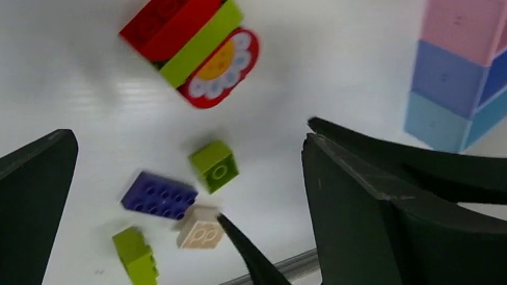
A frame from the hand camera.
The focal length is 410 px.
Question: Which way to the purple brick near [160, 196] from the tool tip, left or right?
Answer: Left, I think.

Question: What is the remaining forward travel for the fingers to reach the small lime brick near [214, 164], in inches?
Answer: About 3.2 in along the axis.

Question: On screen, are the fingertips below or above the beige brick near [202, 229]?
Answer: In the camera image, the fingertips are above the beige brick near [202, 229].

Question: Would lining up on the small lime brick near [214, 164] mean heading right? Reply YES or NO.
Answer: YES

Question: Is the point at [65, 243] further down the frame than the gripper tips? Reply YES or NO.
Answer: YES.

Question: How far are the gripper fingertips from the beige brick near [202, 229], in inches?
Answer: Approximately 9.3 in.

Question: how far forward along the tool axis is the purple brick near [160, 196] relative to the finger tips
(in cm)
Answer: The purple brick near [160, 196]: 6.1 cm.

